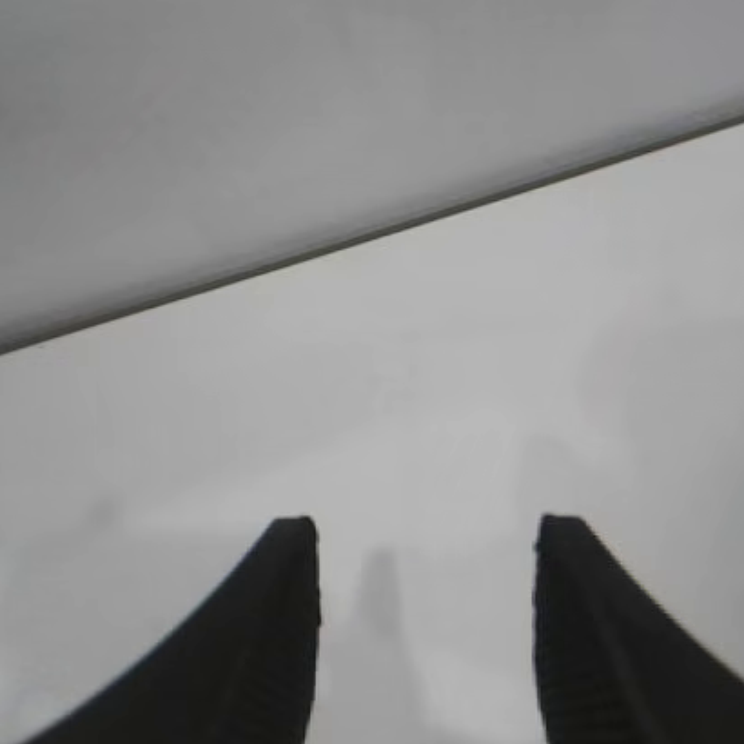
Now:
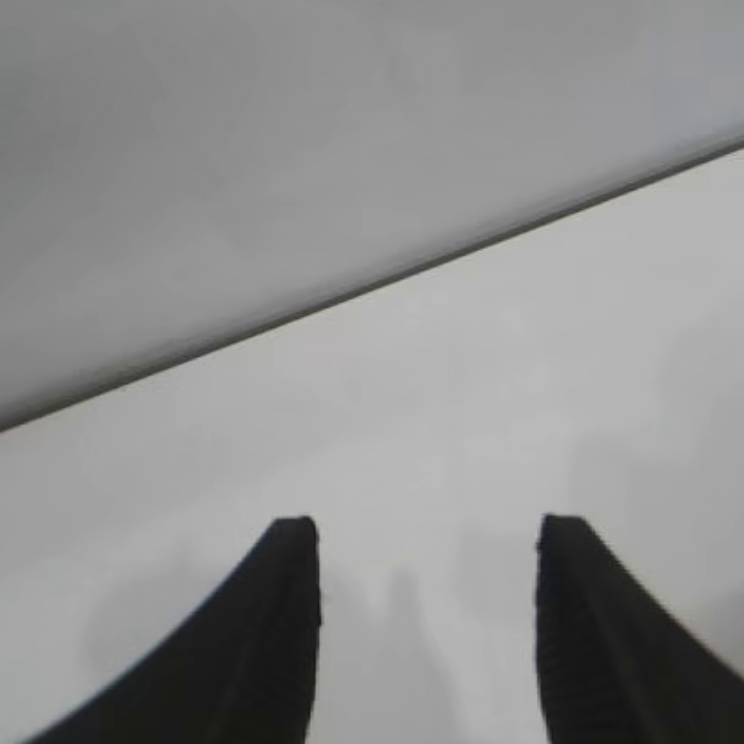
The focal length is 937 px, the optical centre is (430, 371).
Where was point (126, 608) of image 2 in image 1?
[35, 599]
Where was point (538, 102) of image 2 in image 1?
[525, 67]
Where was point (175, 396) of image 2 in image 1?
[105, 365]
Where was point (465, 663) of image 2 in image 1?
[411, 674]
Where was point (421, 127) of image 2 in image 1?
[397, 84]
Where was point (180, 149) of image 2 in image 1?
[123, 84]
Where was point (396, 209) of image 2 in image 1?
[362, 175]
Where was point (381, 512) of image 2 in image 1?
[328, 505]
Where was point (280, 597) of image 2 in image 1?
on the gripper
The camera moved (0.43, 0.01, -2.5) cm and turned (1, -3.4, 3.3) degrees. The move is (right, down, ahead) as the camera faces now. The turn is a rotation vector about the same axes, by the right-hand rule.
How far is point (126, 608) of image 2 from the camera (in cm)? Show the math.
In image 1: (35, 599)
Lens distortion: small
Without the rotation = (35, 599) rotated by (-1, 3.4, -3.3) degrees = (111, 632)
Shift in y = 632 - 608 = 24 px
Pixels from centre = 632 - 371 = 261 px
Depth = (focal length * move down - pixels from centre * move ahead) / shift = (937 * 0.01 - 261 * (-2.5)) / 24 = (9.37 - (-652.5)) / 24 = 661.87 / 24 = 27.6 cm
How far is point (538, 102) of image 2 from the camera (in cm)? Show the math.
In image 1: (525, 67)
Lens distortion: small
Without the rotation = (525, 67) rotated by (-1, 3.4, -3.3) degrees = (564, 76)
Shift in x = 564 - 538 = 26 px
Pixels from centre = 564 - 430 = 134 px
Depth = (focal length * move right - pixels from centre * move ahead) / shift = (937 * 0.43 - 134 * (-2.5)) / 26 = (402.91 - (-335)) / 26 = 737.91 / 26 = 28.4 cm
